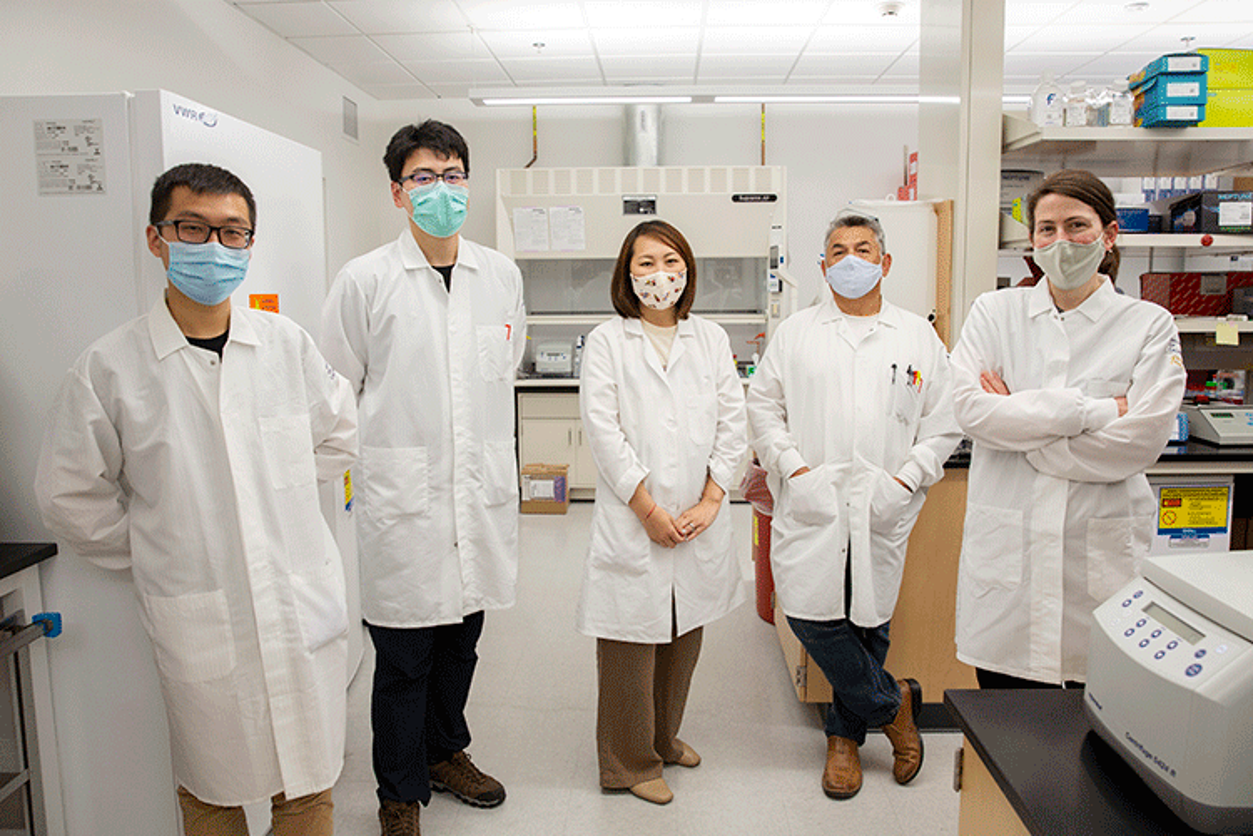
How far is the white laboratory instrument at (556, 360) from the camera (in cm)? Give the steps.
Endpoints: (534, 358), (573, 358)
Real span ≈ 26.2 cm
Span in pixels = 573 - 534 = 39 px
Focal length ≈ 820 px
Distance from the camera = focal length · real span / span in pixels = 820 · 26.2 / 39 = 550.9 cm
